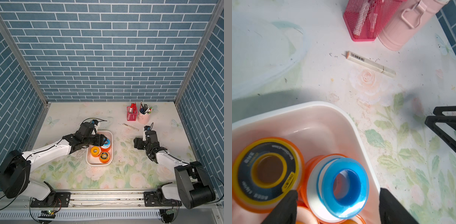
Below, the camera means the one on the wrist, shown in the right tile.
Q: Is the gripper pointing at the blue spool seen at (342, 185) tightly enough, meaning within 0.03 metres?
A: No.
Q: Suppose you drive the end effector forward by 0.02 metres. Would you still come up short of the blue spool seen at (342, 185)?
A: Yes.
